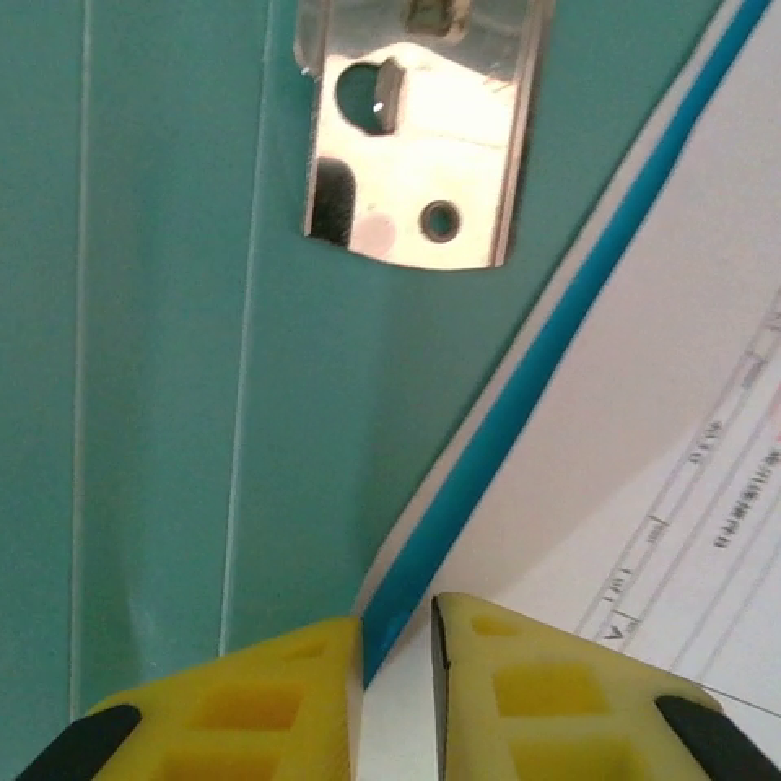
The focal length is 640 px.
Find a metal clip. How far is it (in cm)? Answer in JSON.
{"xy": [414, 179], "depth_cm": 8.7}
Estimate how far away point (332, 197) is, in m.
0.085
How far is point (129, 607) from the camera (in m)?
0.091
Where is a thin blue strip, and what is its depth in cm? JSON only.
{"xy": [402, 586], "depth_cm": 10.2}
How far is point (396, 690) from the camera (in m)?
0.105
